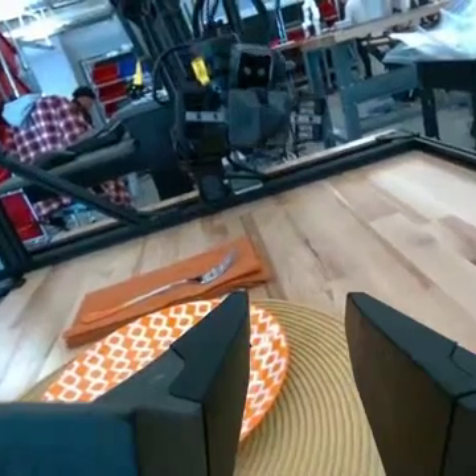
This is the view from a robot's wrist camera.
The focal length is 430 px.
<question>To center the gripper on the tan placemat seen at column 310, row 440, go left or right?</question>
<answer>right</answer>
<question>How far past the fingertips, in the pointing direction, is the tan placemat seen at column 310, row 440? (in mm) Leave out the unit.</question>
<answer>119</answer>
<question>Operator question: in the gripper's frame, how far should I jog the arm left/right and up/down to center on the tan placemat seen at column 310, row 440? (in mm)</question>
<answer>20 right / 163 down</answer>
